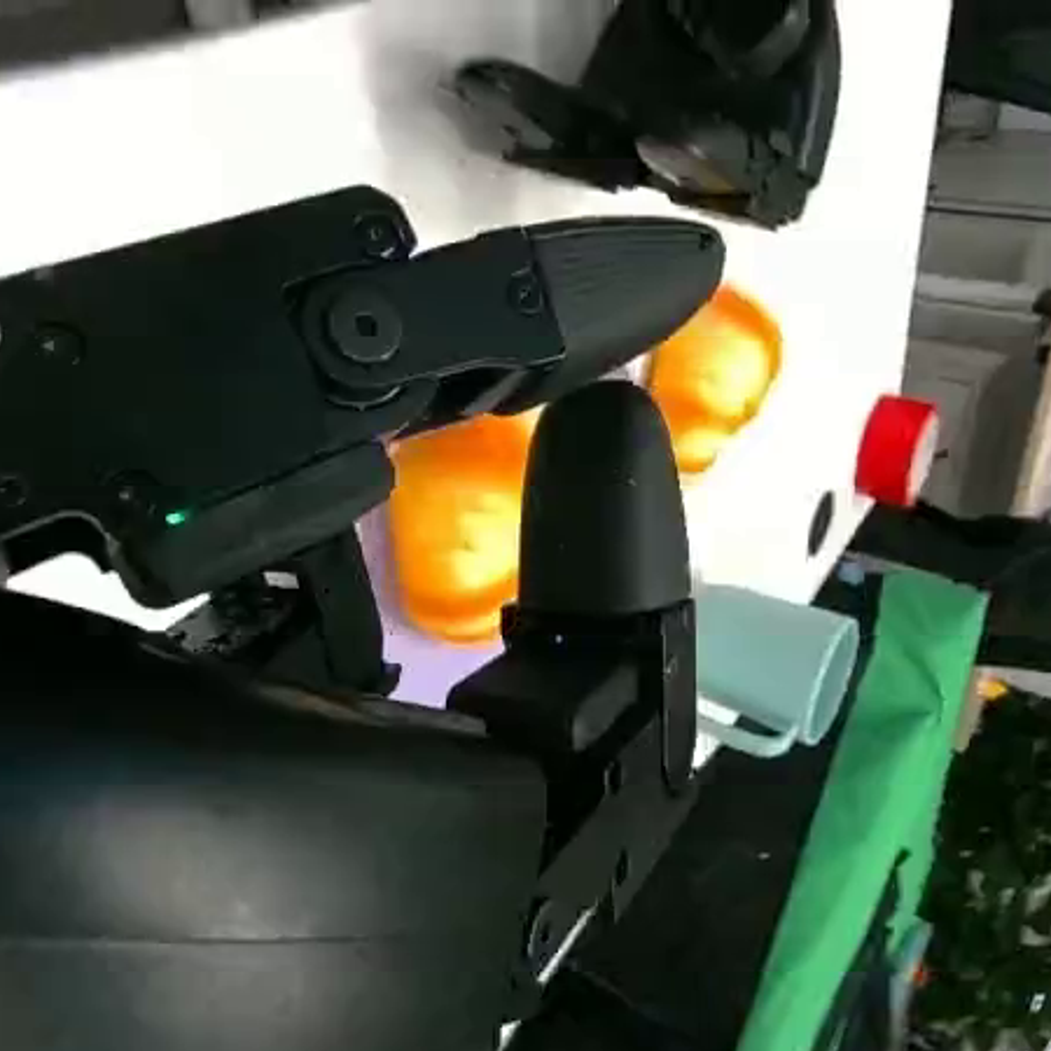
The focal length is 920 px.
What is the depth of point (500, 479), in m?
0.294
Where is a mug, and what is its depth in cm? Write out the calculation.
Position in the image: (774, 655)
Opposite edges: (745, 749), (782, 600)
Span in the image = √((782 - 745)² + (749 - 600)²) = 154 px
Physical span ≈ 9.1 cm
Distance from the camera = focal length · physical span / span in the image = 920 · 9.1 / 154 = 54.4 cm
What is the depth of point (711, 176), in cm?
24.1
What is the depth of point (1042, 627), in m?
1.410
